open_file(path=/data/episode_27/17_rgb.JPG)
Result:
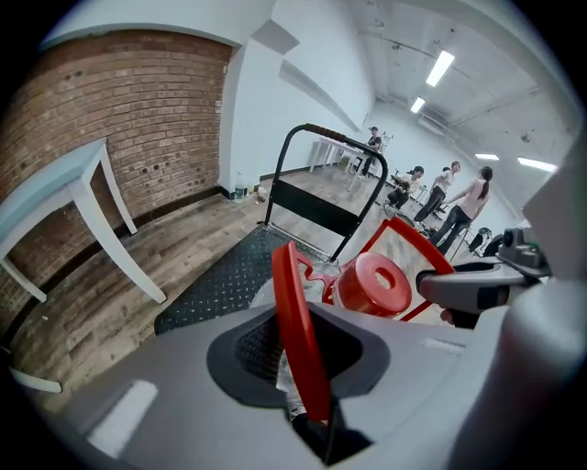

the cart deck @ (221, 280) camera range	22.9 in.
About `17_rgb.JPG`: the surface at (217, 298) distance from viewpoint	20.5 in.
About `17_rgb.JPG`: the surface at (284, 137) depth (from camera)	65.4 in.
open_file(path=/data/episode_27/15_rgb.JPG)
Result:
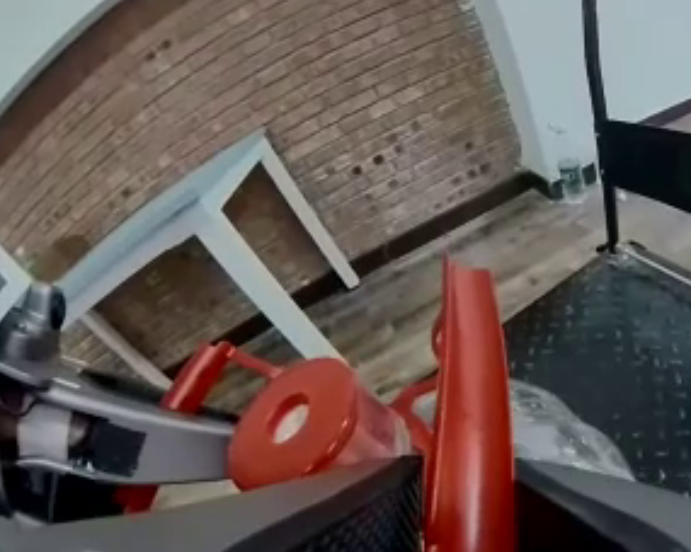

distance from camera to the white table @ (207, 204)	27.0 in.
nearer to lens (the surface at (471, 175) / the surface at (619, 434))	The surface at (619, 434).
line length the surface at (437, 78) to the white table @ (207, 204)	40.0 in.
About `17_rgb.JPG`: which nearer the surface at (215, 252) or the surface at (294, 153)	The surface at (215, 252).
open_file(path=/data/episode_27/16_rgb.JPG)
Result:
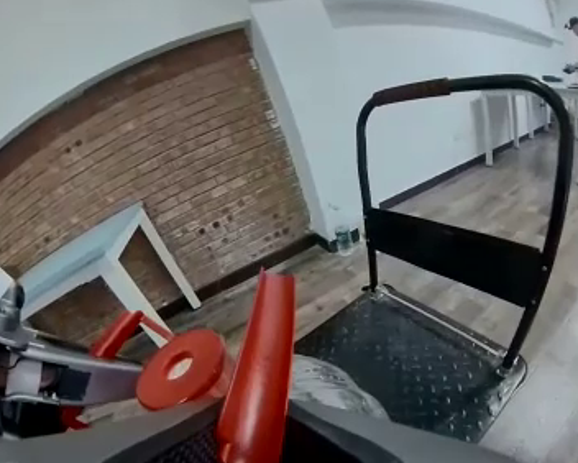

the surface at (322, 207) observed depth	57.0 in.
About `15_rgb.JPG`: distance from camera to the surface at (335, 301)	62.5 in.
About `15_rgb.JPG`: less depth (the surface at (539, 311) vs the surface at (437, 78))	The surface at (539, 311).
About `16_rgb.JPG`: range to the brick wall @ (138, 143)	45.2 in.
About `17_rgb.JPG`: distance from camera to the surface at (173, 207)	39.3 in.
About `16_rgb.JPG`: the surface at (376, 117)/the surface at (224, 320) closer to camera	The surface at (224, 320).
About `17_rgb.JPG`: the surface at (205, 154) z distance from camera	39.8 in.
